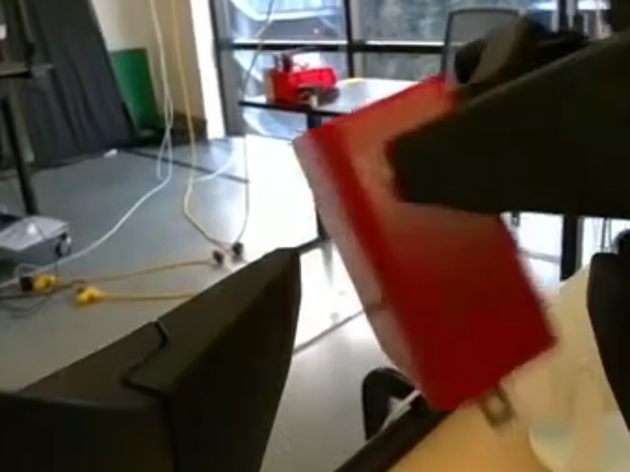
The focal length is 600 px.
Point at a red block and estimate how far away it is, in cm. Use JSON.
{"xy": [426, 249], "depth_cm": 10.5}
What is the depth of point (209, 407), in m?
0.068
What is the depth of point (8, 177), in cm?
347.3
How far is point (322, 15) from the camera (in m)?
4.360
